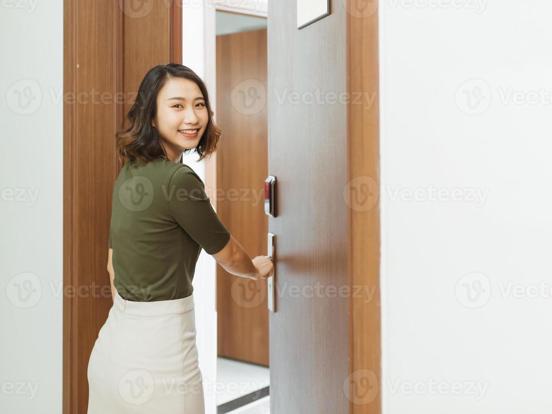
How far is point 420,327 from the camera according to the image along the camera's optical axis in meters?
0.74

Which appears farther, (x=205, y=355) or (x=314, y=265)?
(x=205, y=355)

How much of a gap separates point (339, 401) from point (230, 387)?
190 cm

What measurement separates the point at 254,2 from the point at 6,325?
1820 millimetres

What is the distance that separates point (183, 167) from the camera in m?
1.12

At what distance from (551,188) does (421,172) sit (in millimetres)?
183

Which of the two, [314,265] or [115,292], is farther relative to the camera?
[115,292]

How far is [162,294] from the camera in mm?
1123

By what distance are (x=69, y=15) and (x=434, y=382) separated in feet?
4.38

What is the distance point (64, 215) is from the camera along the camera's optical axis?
1.36 m

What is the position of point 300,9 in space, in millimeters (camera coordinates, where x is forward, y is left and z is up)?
(1106, -59, 476)

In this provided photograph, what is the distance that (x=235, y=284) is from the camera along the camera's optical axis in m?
3.09

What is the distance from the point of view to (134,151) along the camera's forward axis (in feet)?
3.89

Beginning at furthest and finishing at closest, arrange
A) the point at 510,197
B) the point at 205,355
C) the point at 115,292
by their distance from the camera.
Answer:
the point at 205,355 → the point at 115,292 → the point at 510,197

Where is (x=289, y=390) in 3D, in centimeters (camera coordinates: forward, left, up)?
(128, -4, -51)

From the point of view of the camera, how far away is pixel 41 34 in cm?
139

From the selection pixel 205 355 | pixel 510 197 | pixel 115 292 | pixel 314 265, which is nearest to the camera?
pixel 510 197

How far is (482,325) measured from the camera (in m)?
0.70

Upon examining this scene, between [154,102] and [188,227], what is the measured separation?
36 centimetres

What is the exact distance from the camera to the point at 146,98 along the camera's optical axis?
48.4 inches

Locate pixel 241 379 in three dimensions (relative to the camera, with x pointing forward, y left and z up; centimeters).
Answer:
(277, 21, -104)

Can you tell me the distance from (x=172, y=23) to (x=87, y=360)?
3.46 feet

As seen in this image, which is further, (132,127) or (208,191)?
(208,191)
